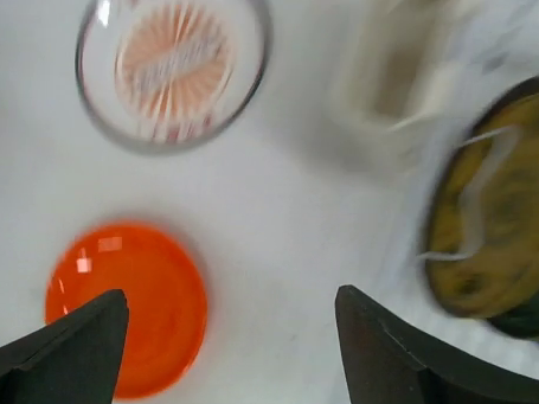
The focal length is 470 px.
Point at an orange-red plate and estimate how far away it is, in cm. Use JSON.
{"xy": [130, 256], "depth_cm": 40.8}
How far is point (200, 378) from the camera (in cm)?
39.4
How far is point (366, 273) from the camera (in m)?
0.370
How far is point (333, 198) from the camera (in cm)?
37.9
